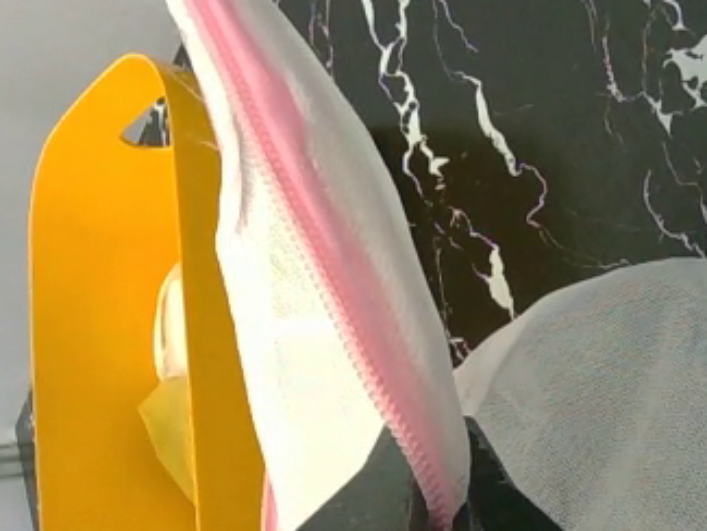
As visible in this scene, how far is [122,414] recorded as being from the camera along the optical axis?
52.0 centimetres

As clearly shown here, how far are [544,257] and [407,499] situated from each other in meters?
0.257

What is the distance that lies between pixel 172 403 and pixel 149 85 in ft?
0.551

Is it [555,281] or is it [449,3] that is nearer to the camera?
[555,281]

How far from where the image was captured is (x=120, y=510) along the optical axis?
0.504m

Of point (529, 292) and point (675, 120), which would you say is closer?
point (675, 120)

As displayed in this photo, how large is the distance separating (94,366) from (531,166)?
29.8 cm

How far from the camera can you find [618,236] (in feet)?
1.026

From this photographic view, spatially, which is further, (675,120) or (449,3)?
(449,3)

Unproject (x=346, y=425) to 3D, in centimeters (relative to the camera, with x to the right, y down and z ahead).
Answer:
(-0.1, 3.7, 19.9)

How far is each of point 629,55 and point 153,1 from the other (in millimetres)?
405

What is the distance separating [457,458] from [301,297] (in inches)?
4.56

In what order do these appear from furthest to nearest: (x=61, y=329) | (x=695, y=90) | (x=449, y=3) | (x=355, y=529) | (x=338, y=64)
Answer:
1. (x=61, y=329)
2. (x=338, y=64)
3. (x=449, y=3)
4. (x=695, y=90)
5. (x=355, y=529)

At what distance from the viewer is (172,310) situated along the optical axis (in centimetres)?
48.0

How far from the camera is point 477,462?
4.42 inches

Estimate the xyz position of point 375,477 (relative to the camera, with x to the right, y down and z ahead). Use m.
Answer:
(0.003, 0.027, 0.107)

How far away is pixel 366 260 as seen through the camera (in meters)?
0.097

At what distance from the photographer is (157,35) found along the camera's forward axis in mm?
645

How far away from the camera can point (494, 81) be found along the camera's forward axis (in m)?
0.373

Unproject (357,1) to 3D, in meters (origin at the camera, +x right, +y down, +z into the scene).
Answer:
(0.003, -0.139, 0.464)

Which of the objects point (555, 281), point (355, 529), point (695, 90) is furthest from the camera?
point (555, 281)

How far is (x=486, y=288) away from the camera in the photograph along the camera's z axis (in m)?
0.371

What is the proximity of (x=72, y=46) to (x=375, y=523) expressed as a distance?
602 mm
